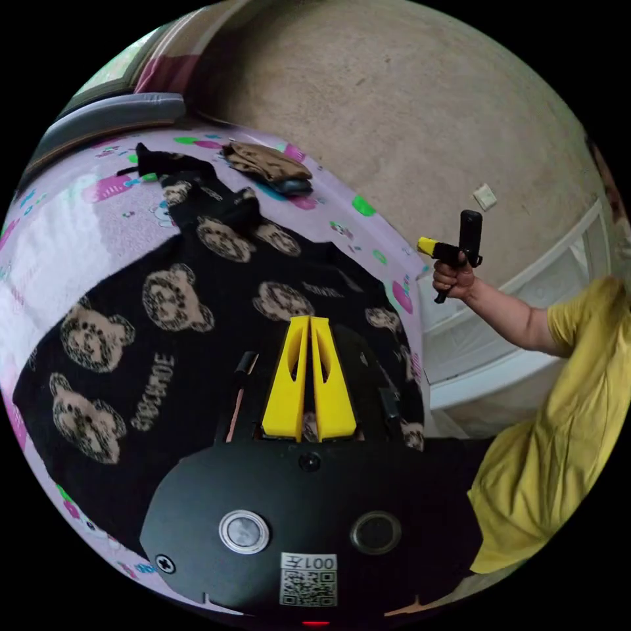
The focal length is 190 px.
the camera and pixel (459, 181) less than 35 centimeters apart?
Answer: no
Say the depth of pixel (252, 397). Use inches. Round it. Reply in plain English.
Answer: The distance between the lens and pixel (252, 397) is 3 inches.
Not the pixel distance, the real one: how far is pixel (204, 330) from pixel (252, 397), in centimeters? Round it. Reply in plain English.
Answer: The Euclidean distance from pixel (204, 330) to pixel (252, 397) measures 16 centimeters.
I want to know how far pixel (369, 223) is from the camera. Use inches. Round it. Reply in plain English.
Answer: From where the picture was taken, pixel (369, 223) is about 29 inches away.
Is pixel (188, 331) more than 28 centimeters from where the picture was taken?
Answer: no
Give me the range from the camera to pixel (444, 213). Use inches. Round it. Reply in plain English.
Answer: The depth of pixel (444, 213) is 23 inches.
